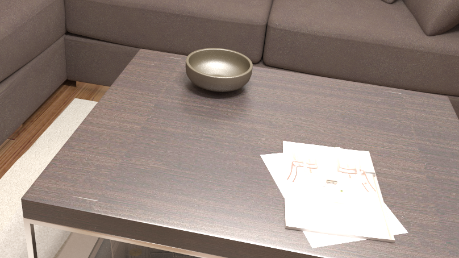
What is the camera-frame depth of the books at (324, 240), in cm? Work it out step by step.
Edges: (260, 157), (407, 232)
Real size parallel to the image plane ≈ 40.6 cm
Size in pixels = √((407 − 260)² + (232 − 157)²) = 165 px
Focal length ≈ 500 px
Distance = focal length × real size / size in pixels = 500 × 40.6 / 165 = 123.0 cm
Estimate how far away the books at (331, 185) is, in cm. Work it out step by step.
Edges: (285, 199), (383, 199)
Real size parallel to the image plane ≈ 24.5 cm
Size in pixels = 383 − 285 = 98 px
Distance = focal length × real size / size in pixels = 500 × 24.5 / 98 = 125.0 cm
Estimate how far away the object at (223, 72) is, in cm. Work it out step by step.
Edges: (185, 69), (252, 69)
Real size parallel to the image plane ≈ 22.0 cm
Size in pixels = 252 − 185 = 67 px
Distance = focal length × real size / size in pixels = 500 × 22.0 / 67 = 164.2 cm
